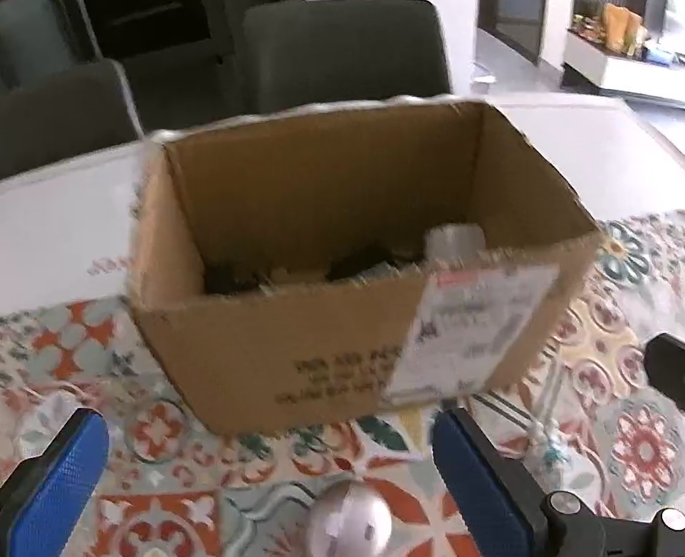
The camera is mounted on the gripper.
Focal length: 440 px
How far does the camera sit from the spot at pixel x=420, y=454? Approx. 282 mm.
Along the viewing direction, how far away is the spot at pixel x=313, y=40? Approx. 694 mm.
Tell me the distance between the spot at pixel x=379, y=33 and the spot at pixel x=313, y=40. Approx. 120 mm.
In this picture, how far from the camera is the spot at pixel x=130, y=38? Approx. 2677 mm.
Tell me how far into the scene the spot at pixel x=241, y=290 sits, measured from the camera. Approx. 356 mm.
